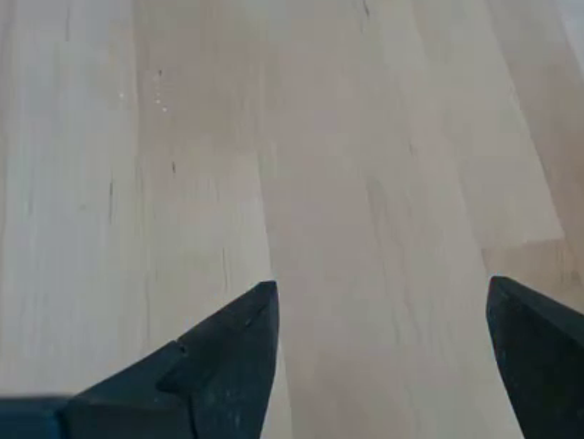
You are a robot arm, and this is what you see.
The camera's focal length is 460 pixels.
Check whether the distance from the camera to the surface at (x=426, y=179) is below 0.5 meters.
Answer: Yes.
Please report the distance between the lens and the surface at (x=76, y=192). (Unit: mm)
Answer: 182 millimeters.
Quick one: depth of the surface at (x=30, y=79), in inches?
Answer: 7.8 inches.
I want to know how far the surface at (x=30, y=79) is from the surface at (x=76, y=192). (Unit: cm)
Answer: 5.5 centimeters.
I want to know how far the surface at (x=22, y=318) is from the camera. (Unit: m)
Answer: 0.163 meters.
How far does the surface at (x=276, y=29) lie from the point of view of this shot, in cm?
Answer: 22.8 centimeters.
